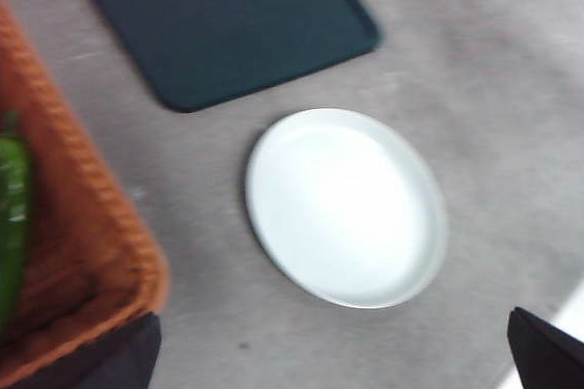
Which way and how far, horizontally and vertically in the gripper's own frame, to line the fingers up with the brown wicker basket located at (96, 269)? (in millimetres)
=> 155 mm left; 71 mm down
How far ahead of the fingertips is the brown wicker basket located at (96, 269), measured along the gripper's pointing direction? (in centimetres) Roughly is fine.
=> approx. 17 cm
